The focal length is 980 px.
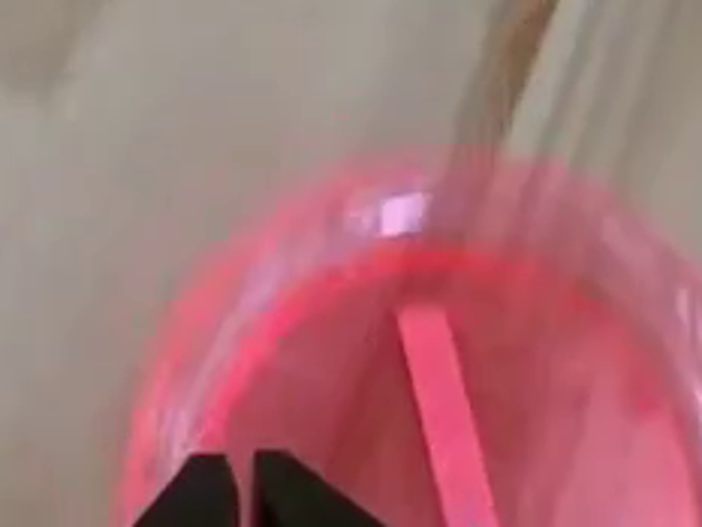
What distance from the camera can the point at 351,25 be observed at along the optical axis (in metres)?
0.233

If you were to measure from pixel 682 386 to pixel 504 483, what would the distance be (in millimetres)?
56

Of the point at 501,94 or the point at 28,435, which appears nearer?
the point at 28,435

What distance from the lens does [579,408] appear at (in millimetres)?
235

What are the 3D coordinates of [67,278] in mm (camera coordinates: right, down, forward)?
(-55, 3, 186)

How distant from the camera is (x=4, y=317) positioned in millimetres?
178

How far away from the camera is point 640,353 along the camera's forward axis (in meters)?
0.247

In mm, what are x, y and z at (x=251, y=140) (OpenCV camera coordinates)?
(-22, -27, 213)

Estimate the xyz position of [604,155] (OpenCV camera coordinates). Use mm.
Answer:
(59, -26, 258)

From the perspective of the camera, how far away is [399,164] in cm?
22.9

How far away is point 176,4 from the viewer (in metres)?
0.213

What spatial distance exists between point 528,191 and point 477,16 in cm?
4.5

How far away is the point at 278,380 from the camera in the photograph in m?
0.202

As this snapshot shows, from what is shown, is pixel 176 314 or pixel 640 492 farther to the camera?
pixel 640 492

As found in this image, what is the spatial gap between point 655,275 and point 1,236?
15.7 cm

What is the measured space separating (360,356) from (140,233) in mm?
54

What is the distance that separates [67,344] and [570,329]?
0.388ft

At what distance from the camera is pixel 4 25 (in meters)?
0.193

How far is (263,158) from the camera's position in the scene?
0.700 ft
